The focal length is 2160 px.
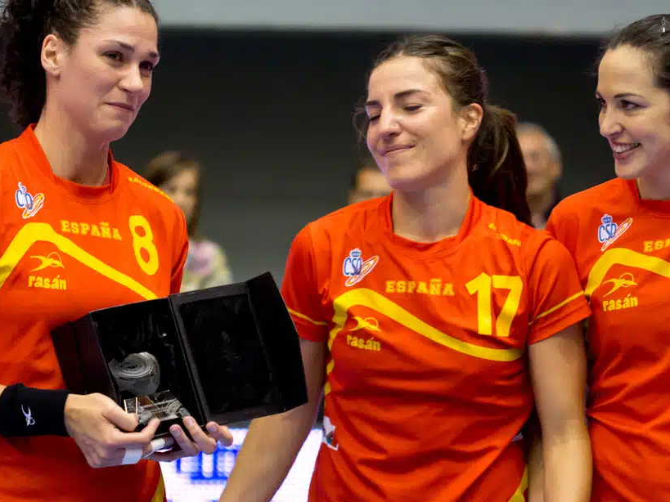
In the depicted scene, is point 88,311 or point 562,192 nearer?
point 88,311

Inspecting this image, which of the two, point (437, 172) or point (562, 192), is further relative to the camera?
point (562, 192)

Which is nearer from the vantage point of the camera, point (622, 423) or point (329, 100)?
point (622, 423)

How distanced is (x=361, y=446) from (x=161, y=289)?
50 cm

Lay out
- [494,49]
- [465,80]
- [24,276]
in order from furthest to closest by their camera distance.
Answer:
[494,49], [465,80], [24,276]

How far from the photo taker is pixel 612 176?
1254 cm

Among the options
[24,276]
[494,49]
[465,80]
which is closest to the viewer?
[24,276]

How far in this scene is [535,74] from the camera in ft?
40.6

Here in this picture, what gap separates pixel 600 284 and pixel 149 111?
7.90 m

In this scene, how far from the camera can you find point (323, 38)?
39.3ft

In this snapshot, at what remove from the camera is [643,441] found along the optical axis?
168 inches

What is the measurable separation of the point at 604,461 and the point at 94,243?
44.0 inches

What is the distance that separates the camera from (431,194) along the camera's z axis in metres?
4.47

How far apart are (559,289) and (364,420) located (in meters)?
0.47

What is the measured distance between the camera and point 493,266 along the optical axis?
170 inches

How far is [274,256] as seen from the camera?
12.3 metres

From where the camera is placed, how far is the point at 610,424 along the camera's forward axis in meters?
4.34

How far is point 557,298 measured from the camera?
4.28 metres

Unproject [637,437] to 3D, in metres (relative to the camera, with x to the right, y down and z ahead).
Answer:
(0.60, 0.37, 4.28)

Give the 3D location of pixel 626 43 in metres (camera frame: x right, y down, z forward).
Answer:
(0.60, -0.43, 4.48)

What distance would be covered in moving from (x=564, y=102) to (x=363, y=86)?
117cm

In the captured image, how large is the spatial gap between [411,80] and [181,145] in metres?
7.87

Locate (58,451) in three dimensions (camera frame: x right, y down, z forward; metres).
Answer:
(-0.50, 0.37, 3.96)
